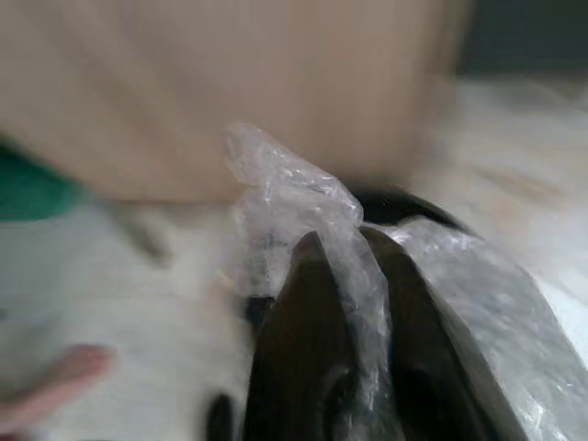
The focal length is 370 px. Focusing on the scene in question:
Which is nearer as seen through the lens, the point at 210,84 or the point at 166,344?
the point at 210,84

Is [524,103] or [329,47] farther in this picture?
[524,103]

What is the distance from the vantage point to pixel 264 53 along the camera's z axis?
0.957ft

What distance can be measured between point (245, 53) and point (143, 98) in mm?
135

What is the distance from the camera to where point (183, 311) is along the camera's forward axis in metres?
0.765

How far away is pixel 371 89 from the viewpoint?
1.059 ft

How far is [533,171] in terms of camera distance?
76.3 centimetres

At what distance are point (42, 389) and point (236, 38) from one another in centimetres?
82.0

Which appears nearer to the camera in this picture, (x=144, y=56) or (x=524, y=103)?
(x=144, y=56)

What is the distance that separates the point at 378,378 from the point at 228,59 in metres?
0.295

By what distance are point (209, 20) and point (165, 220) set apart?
24.42 inches

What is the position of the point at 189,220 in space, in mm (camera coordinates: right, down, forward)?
(-228, 11, 811)

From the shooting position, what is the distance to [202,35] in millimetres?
278

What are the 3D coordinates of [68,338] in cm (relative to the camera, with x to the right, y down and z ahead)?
(-49.0, 26.8, 80.0)

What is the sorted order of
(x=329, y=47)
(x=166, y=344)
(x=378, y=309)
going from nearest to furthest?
(x=378, y=309), (x=329, y=47), (x=166, y=344)

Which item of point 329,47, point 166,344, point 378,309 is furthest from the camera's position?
point 166,344

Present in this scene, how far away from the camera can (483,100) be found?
0.809 meters

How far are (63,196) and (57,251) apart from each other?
0.131 metres

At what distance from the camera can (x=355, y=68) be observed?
299mm

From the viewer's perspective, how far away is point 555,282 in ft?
2.053

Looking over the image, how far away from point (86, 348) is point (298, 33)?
0.796 m

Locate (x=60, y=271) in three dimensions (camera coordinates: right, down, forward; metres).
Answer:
(-0.535, 0.128, 0.842)

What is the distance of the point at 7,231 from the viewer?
90.4 cm
